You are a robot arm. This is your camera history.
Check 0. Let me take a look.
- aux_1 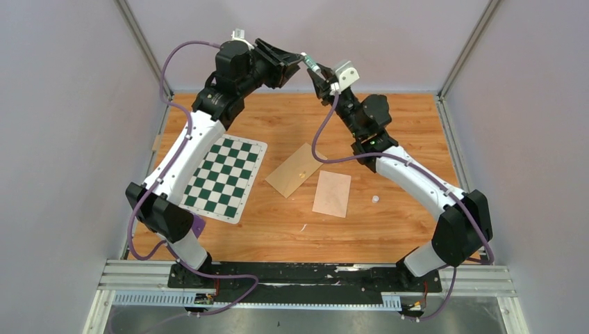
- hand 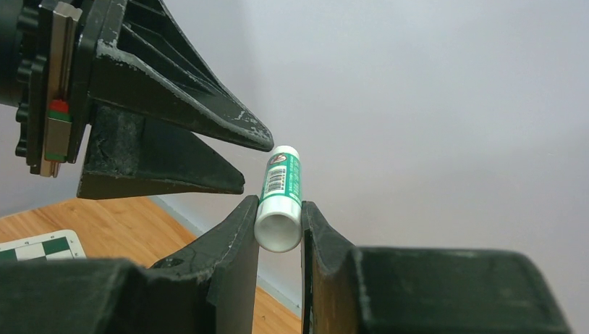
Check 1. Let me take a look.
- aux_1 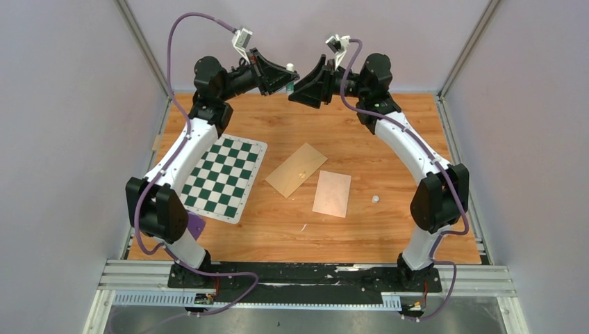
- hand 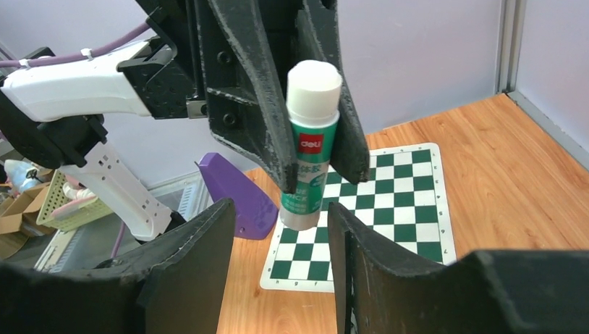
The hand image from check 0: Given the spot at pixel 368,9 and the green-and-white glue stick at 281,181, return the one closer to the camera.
The green-and-white glue stick at 281,181 is in front.
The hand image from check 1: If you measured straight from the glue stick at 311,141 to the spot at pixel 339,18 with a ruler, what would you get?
approx 605 mm
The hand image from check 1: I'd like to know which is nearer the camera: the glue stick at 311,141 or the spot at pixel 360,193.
The glue stick at 311,141 is nearer.
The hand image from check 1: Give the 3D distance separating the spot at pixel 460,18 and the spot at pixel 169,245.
~743 mm
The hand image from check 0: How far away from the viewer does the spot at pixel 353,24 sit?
I'd estimate 459 mm.
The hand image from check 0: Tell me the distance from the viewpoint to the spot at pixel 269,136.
Somewhere near 155 mm.
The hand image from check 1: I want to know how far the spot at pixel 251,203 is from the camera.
That's 634 mm.
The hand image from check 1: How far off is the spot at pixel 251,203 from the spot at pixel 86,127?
Straight line: 318 mm.
